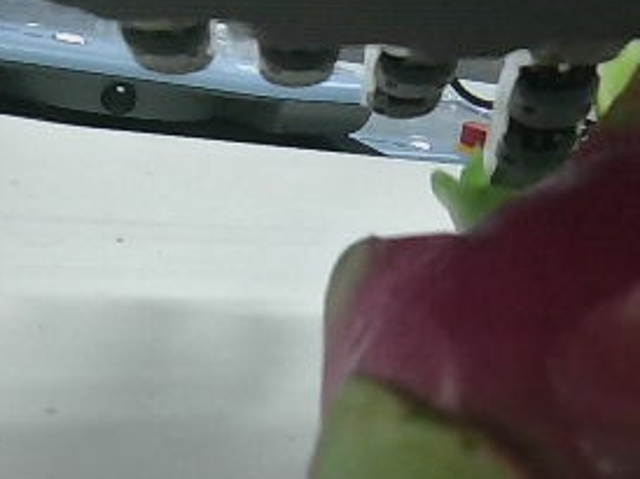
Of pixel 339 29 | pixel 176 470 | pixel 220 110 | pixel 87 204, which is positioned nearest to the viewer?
pixel 339 29

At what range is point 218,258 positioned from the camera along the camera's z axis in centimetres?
35.6

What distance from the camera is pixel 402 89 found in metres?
0.188

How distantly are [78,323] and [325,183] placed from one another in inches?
7.79

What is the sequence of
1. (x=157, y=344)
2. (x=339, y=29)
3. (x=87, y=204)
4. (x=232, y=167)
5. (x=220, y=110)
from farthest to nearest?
1. (x=220, y=110)
2. (x=232, y=167)
3. (x=87, y=204)
4. (x=157, y=344)
5. (x=339, y=29)

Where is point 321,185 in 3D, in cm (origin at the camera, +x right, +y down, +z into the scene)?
(0.0, -2.3, 46.1)

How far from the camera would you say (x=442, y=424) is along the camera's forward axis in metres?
0.098

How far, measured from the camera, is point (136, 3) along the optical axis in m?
0.093

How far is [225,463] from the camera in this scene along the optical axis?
238 millimetres

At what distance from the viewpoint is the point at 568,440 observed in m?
0.094

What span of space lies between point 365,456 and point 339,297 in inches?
1.33

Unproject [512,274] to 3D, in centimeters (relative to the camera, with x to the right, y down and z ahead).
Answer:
(1.9, 0.3, 10.5)

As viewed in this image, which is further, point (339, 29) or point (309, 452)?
point (309, 452)

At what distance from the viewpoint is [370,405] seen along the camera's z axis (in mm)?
104

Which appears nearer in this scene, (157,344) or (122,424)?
(122,424)

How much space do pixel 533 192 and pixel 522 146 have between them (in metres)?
0.086

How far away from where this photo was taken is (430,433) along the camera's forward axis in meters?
0.097

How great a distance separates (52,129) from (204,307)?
16.4 centimetres

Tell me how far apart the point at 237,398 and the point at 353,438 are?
166 millimetres

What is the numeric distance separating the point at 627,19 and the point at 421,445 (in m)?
0.041

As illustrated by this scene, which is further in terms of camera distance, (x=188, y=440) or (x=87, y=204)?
(x=87, y=204)

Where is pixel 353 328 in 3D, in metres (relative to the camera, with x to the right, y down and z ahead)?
(0.004, 0.010, 0.119)

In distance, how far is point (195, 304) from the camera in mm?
316
